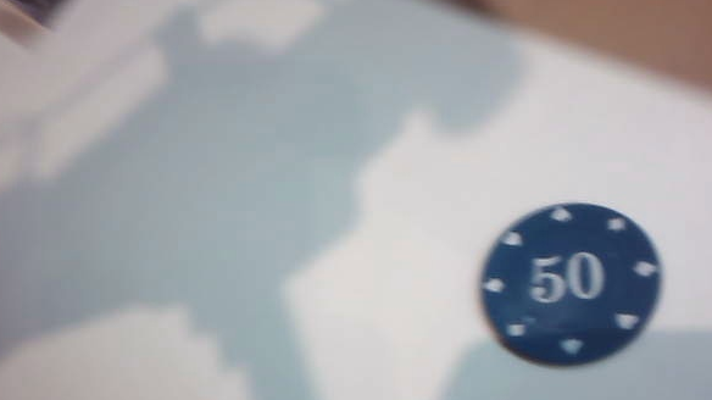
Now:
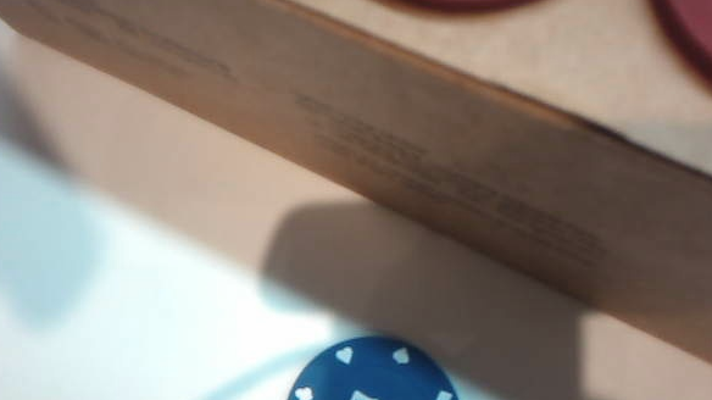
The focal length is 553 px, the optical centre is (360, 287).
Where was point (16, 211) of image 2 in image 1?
[430, 54]
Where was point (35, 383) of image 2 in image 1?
[435, 182]
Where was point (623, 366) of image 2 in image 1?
out of view
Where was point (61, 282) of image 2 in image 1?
[465, 104]
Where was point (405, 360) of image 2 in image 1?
moved
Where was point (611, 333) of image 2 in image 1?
out of view
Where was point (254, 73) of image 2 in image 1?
out of view
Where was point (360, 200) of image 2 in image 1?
out of view
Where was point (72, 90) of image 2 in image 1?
out of view
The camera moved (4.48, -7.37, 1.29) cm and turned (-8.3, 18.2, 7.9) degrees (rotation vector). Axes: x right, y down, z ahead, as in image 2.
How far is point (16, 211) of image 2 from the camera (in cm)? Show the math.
In image 1: (430, 54)
Lens distortion: small
Without the rotation = (430, 54) rotated by (8.3, -18.2, -7.9) degrees = (209, -49)
Disparity in y = -49 - 211 = -260 px
Pixels from centre = -49 - 287 = -336 px
Depth = (focal length * move down - pixels from centre * move ahead) / disparity = (553 * (-7.37) - (-336) * 1.29) / (-260) = (-4075.61 - (-433.44)) / (-260) = -3642.17 / (-260) = 14.0 cm
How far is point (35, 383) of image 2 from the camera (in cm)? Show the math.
In image 1: (435, 182)
Lens distortion: small
Without the rotation = (435, 182) rotated by (8.3, -18.2, -7.9) degrees = (235, 96)
Disparity in y = 96 - 383 = -287 px
Pixels from centre = 96 - 287 = -191 px
Depth = (focal length * move down - pixels from centre * move ahead) / disparity = (553 * (-7.37) - (-191) * 1.29) / (-287) = (-4075.61 - (-246.39)) / (-287) = -3829.22 / (-287) = 13.3 cm
